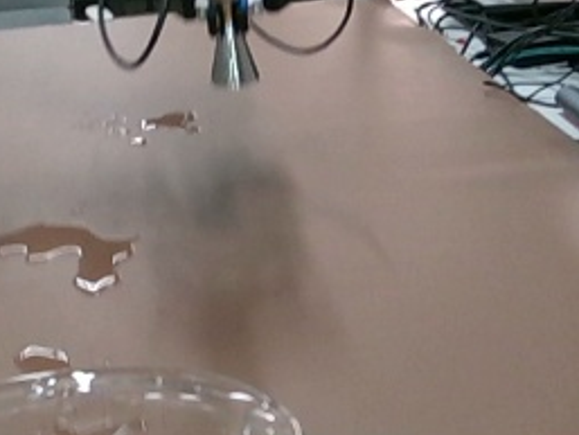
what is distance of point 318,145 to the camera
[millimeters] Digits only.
1016
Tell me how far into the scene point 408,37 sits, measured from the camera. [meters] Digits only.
1.446
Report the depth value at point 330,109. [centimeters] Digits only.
112.6
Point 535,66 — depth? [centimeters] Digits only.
130.8
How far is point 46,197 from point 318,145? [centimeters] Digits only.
31.7
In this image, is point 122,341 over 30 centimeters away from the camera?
yes
